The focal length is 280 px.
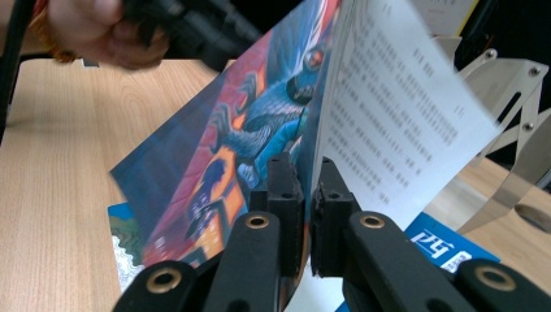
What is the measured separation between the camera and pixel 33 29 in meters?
0.244

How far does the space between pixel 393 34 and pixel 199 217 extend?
0.131 m

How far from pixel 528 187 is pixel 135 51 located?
42.0cm

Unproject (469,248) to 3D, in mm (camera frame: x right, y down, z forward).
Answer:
(149, 71, 215)

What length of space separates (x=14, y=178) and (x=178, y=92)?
237 mm

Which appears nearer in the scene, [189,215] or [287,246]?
[287,246]

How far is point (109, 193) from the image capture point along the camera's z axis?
0.252 meters

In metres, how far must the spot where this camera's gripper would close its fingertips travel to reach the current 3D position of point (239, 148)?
0.052

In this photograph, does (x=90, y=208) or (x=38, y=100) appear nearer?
(x=90, y=208)

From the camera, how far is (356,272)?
0.226 feet

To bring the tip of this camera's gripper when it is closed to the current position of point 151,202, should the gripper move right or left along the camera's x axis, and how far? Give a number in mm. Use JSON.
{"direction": "left", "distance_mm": 86}

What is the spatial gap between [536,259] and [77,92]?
1.885ft

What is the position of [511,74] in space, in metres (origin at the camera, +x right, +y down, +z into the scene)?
(0.264, -0.091, 0.313)

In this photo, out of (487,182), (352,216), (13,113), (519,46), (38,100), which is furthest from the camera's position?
(519,46)

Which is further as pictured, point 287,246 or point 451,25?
point 451,25

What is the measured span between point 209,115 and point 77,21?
0.513 feet

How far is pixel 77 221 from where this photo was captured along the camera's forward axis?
223mm

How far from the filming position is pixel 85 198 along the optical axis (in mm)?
243

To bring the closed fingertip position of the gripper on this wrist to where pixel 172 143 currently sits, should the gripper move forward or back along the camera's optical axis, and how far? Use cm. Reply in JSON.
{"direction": "forward", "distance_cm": 6.8}

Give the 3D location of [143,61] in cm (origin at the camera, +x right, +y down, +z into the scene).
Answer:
(-11.8, -8.5, 25.4)

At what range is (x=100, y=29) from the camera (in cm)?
23.1

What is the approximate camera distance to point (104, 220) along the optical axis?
0.749ft

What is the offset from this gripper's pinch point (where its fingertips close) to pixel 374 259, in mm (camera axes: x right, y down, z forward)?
(11, 14, -56)

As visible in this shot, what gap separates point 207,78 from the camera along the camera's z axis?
0.503 meters

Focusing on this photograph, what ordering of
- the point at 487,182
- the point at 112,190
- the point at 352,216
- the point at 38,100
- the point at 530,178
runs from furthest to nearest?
the point at 487,182
the point at 38,100
the point at 530,178
the point at 112,190
the point at 352,216

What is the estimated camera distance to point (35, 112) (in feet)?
1.086

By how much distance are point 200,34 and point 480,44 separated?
211.4cm
